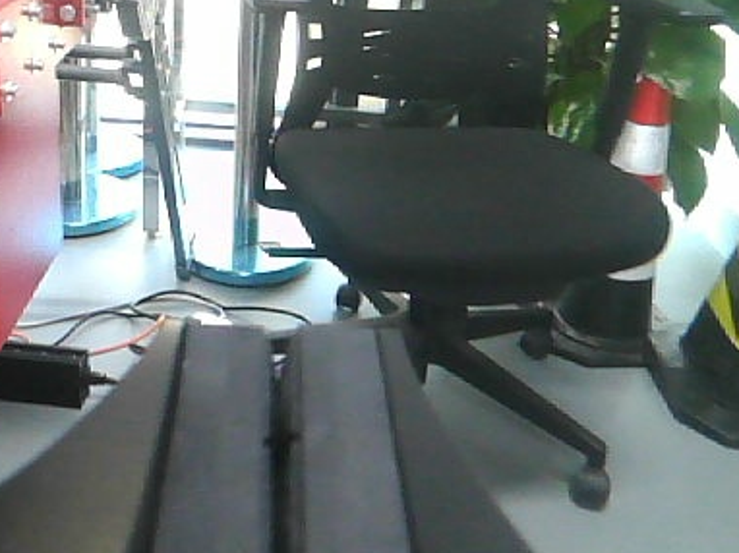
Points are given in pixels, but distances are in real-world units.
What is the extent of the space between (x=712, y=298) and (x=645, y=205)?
1.681 feet

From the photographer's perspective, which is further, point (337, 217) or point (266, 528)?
point (337, 217)

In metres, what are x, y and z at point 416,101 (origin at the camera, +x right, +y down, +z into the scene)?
(0.082, -0.299, 1.621)

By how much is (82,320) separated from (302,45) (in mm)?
696

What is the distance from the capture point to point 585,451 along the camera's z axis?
58.84 inches

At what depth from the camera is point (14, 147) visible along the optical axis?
91.1cm

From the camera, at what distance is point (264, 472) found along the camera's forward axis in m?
0.088

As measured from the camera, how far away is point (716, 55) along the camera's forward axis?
5.441 feet

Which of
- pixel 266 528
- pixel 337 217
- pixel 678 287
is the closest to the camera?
pixel 266 528

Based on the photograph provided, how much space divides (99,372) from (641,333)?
101.0 centimetres

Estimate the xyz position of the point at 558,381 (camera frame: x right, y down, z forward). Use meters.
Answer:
(0.333, 0.184, 1.784)

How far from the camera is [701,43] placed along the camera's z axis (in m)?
1.652

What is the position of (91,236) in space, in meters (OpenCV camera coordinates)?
(-0.621, -0.087, 2.089)

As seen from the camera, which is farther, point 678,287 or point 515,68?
point 678,287

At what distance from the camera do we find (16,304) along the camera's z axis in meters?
0.974

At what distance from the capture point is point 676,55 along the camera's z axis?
1641 mm

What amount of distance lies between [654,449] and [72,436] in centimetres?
164.1

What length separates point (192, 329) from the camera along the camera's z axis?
10.9 centimetres

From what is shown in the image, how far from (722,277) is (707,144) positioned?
9.83 inches

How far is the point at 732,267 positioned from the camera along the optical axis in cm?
174.4

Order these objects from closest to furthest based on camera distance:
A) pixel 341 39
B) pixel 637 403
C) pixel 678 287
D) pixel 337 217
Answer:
pixel 337 217 → pixel 341 39 → pixel 637 403 → pixel 678 287

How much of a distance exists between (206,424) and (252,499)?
0.037 ft
